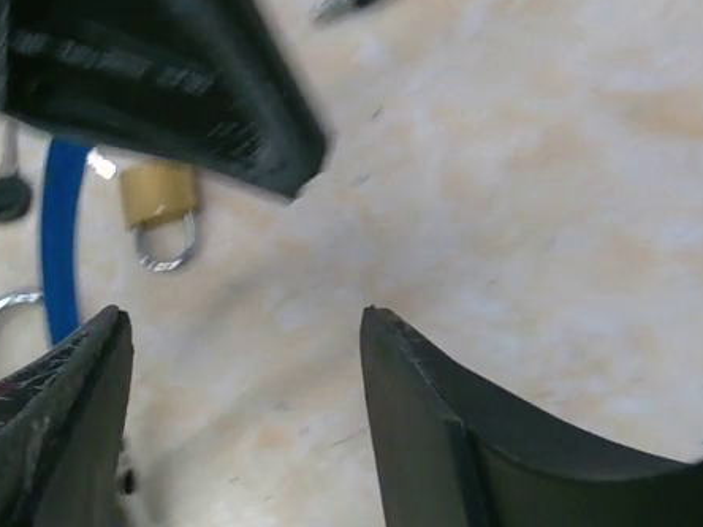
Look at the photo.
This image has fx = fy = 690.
Does point (75, 65) or point (559, 165) sit farther from the camera?
Answer:
point (559, 165)
Point (469, 401) and point (64, 170): which one is nearer to the camera?
Answer:
point (469, 401)
Could you check if point (228, 279) is closer to the camera than 0.5 m? Answer yes or no.
Answer:
yes
How far off is point (442, 15) from whoever took this picture?
Answer:
~0.37 m
How far into the scene is point (515, 244), counting from the camera?
Answer:
~0.32 m
how far is it point (228, 279) to point (515, 244)
Answer:
~0.13 m
